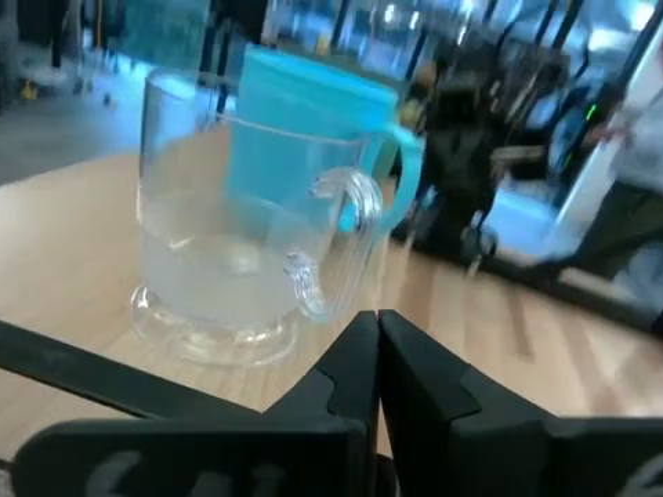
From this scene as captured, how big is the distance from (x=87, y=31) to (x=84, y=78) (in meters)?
0.589

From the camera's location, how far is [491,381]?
0.069 meters

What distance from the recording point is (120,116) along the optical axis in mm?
3517

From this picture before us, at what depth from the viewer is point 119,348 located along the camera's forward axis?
14.1 centimetres

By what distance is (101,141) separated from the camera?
114.32 inches

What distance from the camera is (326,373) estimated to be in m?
0.072

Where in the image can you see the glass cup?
(238, 235)

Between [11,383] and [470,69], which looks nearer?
[11,383]

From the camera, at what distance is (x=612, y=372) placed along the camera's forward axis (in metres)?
0.558

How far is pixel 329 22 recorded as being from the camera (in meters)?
3.797

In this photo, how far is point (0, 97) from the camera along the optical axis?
2.581 metres

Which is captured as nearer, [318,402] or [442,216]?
[318,402]

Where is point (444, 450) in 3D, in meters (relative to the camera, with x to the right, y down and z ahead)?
(0.015, 0.027, 0.059)

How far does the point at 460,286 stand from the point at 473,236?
10.1cm

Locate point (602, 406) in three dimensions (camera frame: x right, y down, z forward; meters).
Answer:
(0.295, 0.172, 0.480)

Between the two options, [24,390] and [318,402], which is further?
[24,390]

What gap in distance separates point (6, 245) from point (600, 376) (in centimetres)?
60.5

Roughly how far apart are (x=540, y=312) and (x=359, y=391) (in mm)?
672
